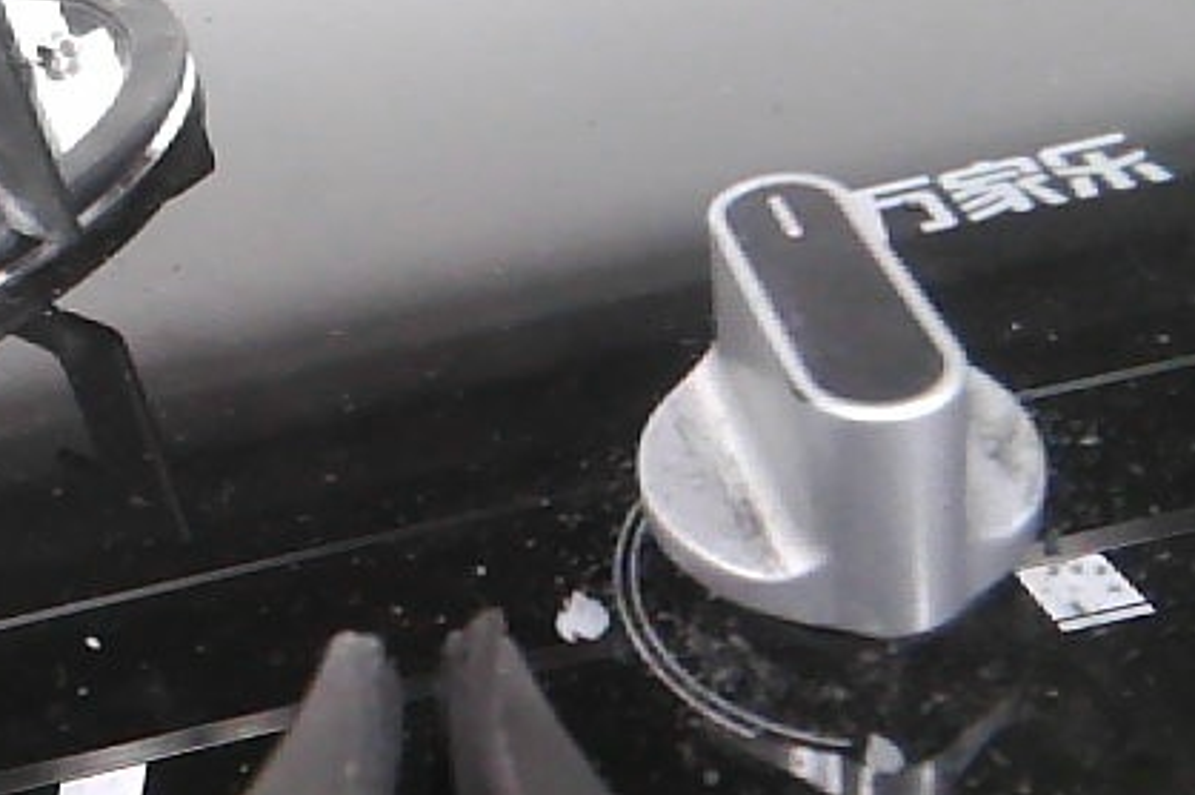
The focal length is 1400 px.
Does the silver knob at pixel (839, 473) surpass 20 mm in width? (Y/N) Y
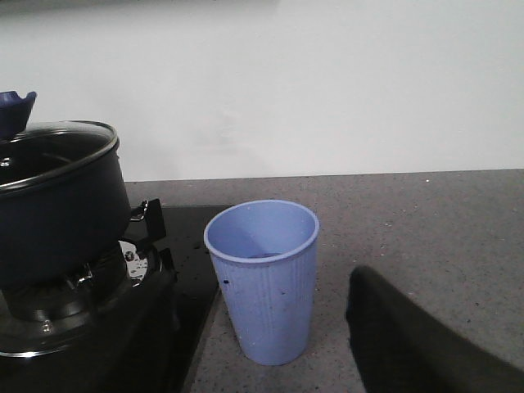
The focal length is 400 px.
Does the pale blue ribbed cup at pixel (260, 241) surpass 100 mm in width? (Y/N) N
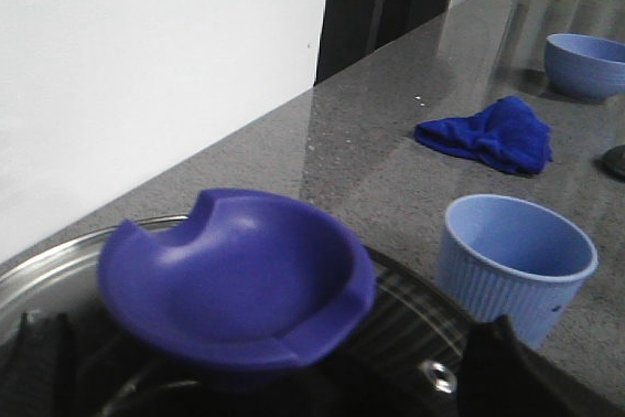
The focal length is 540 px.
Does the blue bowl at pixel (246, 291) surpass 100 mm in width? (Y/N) N
